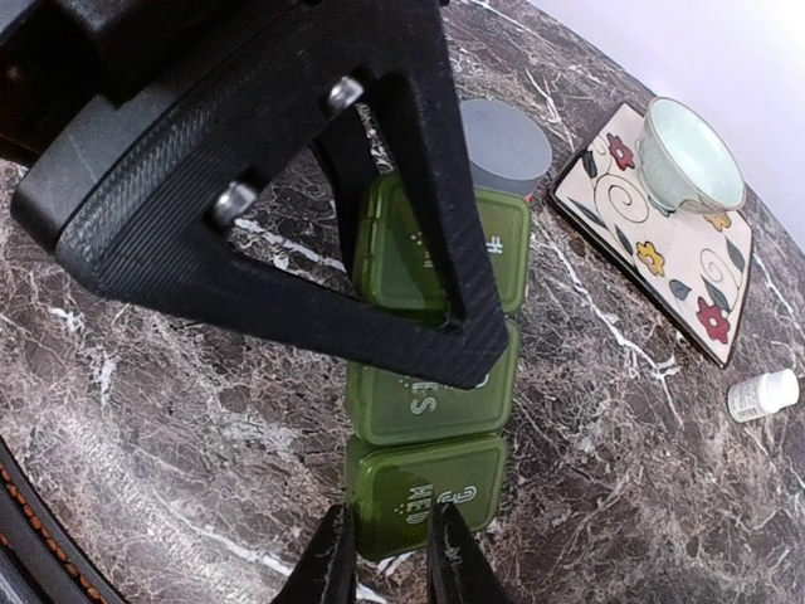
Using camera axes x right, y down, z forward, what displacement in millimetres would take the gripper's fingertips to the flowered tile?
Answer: 259, -91, 223
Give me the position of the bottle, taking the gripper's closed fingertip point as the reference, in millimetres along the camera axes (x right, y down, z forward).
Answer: 289, 22, 153
